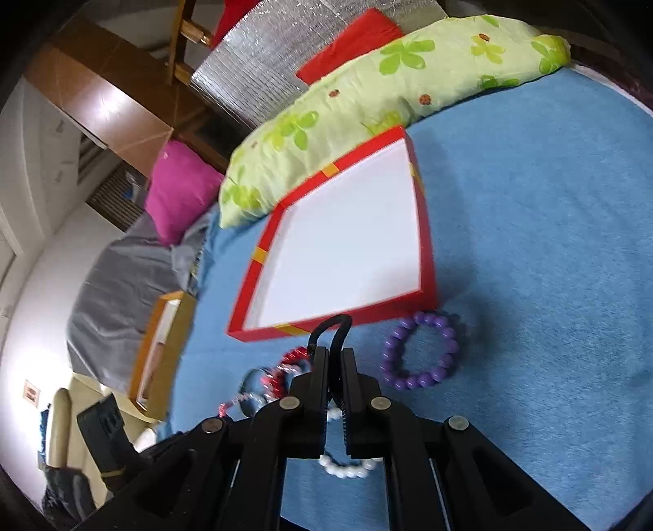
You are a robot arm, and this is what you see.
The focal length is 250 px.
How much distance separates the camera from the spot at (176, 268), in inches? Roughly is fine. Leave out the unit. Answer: 30
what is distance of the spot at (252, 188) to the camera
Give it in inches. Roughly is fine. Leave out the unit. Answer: 18
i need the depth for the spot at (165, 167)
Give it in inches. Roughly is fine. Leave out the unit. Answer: 30
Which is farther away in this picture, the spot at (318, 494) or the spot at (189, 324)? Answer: spot at (189, 324)
